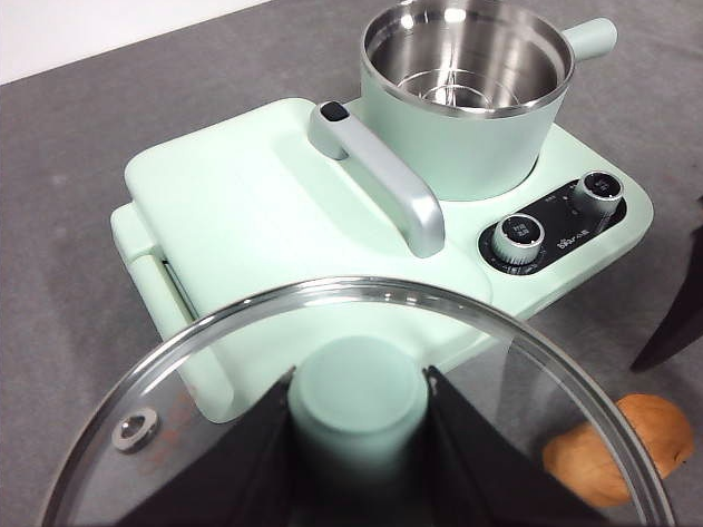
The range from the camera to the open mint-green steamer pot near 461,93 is 17.5 inches.
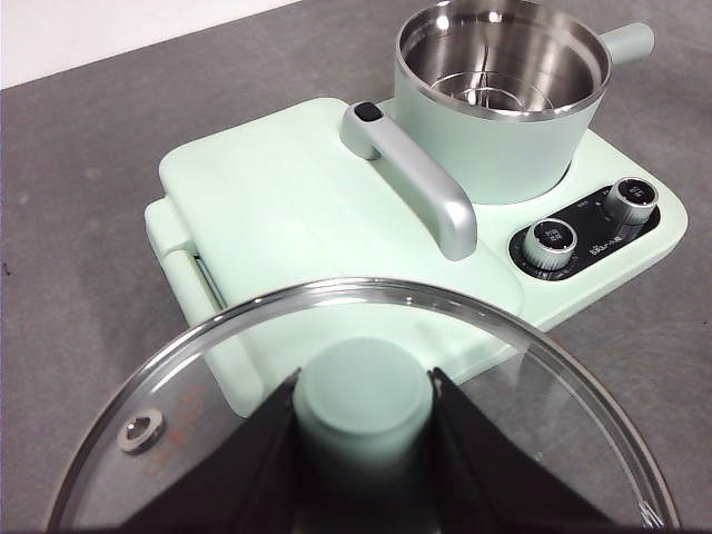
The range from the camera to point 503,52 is 17.0 inches.
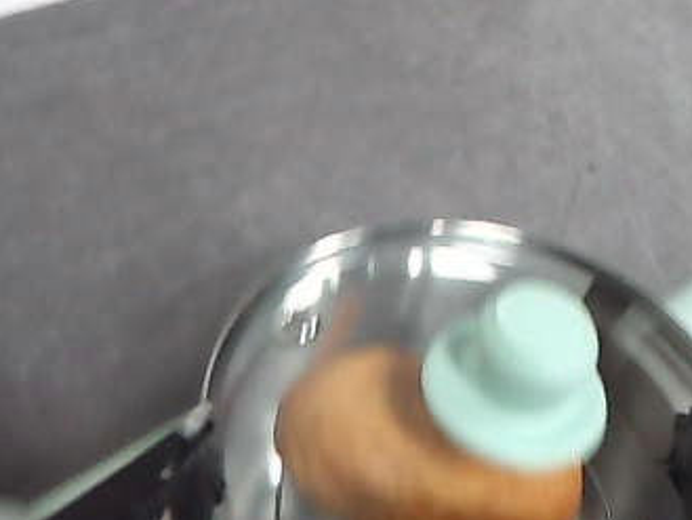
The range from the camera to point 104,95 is 21.4 inches.
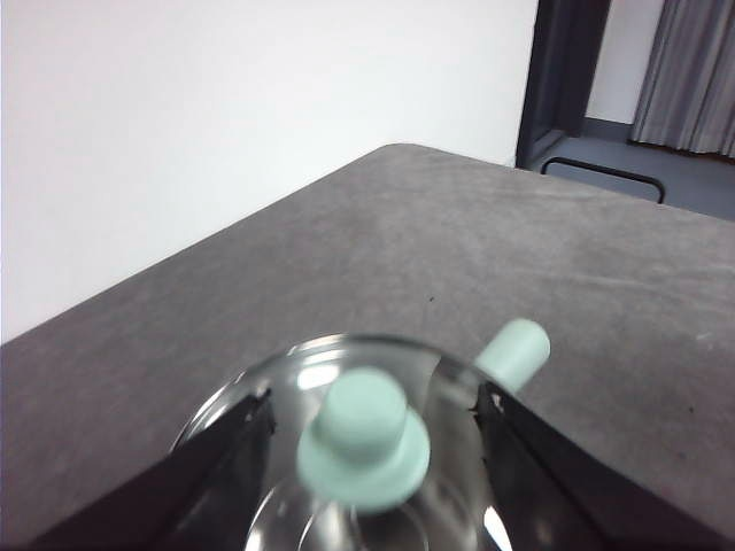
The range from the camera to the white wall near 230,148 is 24.7 inches.
